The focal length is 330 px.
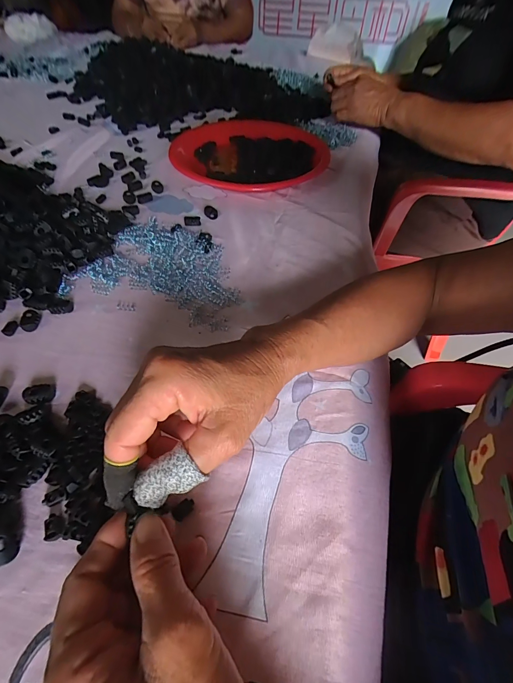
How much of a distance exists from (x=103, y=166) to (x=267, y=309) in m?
0.397

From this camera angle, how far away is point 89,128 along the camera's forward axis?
62.4 cm

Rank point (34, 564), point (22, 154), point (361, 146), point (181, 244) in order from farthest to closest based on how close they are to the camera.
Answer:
point (361, 146) → point (22, 154) → point (181, 244) → point (34, 564)

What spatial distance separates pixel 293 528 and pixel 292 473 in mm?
36

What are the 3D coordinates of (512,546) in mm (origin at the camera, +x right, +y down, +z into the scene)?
(135, 108, 173)

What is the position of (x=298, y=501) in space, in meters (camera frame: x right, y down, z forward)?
(0.030, 0.114, 0.234)

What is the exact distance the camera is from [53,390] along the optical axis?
28.0 cm

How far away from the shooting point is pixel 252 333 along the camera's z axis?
256mm

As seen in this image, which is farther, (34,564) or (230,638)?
(34,564)

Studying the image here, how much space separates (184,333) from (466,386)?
0.280 m

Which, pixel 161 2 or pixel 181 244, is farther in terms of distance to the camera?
pixel 161 2

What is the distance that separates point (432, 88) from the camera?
581 mm

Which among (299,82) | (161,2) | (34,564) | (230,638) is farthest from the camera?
(161,2)

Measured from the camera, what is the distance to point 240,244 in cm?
41.7

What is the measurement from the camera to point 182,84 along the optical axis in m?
0.686

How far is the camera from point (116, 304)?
1.139ft

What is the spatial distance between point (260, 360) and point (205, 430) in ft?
0.188

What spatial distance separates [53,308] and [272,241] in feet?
0.863

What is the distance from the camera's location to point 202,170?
1.788 ft

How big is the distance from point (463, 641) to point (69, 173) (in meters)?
0.682

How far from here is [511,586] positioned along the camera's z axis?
16.9cm

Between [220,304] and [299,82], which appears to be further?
[299,82]

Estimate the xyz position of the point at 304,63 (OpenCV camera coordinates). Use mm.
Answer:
(160, -931, 1097)
